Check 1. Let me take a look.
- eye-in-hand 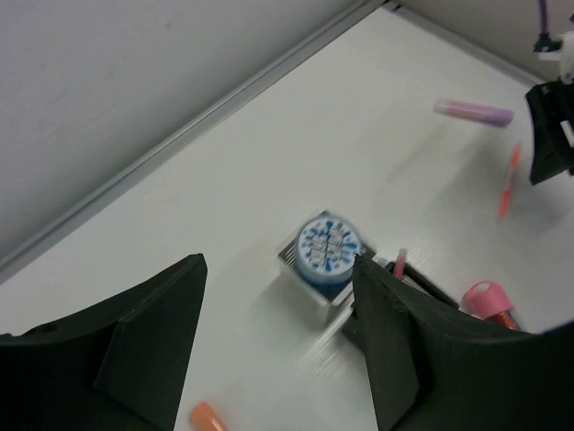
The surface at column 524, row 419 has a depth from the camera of 5 cm.
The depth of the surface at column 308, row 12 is 68 cm.
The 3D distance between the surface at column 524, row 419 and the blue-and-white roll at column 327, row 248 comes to 30 cm.
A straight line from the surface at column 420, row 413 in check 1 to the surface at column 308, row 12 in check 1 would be 75 cm long.
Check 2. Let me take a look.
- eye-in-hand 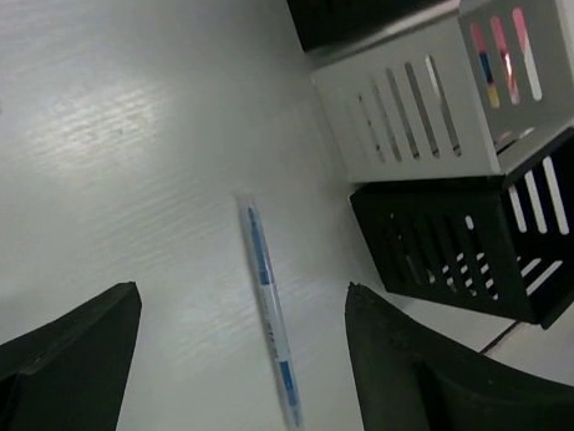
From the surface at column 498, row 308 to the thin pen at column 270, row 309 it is 12 cm.
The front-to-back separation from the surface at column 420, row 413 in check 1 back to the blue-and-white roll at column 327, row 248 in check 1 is 27 cm.
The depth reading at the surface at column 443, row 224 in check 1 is 50 cm.
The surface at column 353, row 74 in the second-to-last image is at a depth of 64 cm.
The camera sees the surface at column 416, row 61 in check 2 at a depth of 24 cm.
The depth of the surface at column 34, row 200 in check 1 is 51 cm.
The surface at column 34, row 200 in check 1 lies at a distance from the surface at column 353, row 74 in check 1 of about 54 cm.
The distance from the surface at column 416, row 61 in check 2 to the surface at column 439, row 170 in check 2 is 6 cm.
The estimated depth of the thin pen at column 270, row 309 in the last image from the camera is 28 cm.
